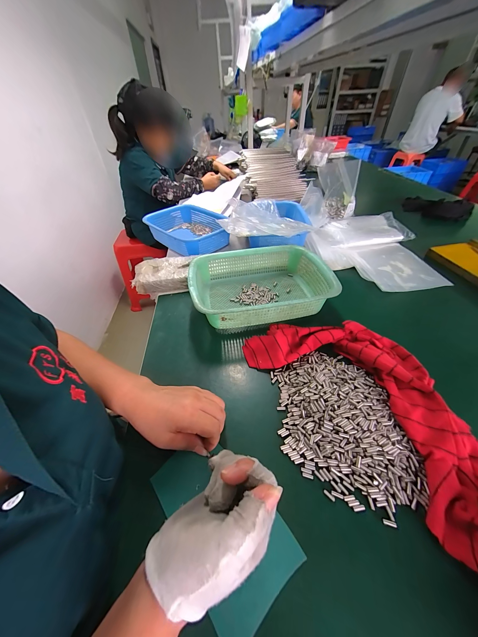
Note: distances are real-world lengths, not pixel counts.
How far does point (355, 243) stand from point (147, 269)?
63.0 cm

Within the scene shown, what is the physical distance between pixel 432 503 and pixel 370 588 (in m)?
0.108

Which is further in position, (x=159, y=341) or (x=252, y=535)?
(x=159, y=341)

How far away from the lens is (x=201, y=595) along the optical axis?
0.468 feet

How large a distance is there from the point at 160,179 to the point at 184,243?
2.037 feet

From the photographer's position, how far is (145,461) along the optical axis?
1.007 ft

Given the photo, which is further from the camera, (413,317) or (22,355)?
(413,317)

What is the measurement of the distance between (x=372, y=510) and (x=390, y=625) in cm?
8.0

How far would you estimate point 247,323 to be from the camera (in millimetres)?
447

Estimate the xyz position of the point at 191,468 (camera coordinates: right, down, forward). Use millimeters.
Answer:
(-64, 200, 295)

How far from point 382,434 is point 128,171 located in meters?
1.313

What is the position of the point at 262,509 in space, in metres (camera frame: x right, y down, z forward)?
(0.017, 0.137, 0.159)

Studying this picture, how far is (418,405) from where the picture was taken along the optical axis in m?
0.305

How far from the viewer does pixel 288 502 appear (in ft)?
0.862

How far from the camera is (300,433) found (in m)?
0.313

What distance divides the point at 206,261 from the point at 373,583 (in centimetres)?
55.8

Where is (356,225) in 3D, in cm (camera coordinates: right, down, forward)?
(39.4, -31.1, 74.1)

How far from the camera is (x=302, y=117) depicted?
154.3 cm

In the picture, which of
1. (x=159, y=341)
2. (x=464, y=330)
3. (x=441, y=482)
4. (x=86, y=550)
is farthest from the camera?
(x=464, y=330)

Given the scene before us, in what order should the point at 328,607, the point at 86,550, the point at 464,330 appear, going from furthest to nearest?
the point at 464,330 > the point at 328,607 > the point at 86,550

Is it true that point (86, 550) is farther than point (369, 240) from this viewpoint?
No

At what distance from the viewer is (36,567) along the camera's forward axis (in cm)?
13.9

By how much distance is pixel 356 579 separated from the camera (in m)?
0.218
